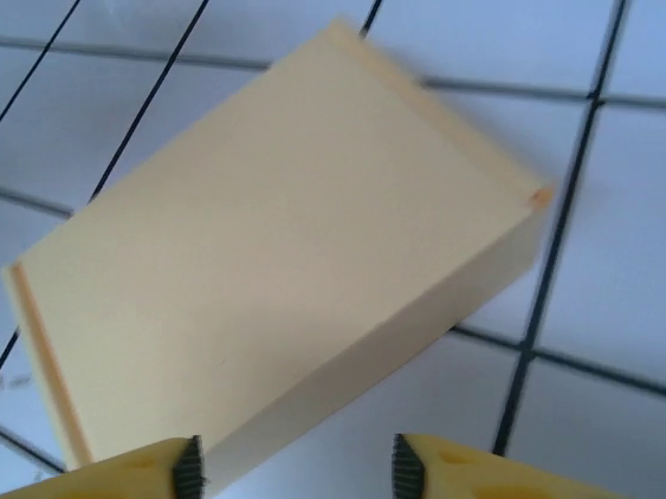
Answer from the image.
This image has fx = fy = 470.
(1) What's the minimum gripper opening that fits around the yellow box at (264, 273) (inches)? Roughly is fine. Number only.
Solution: 6
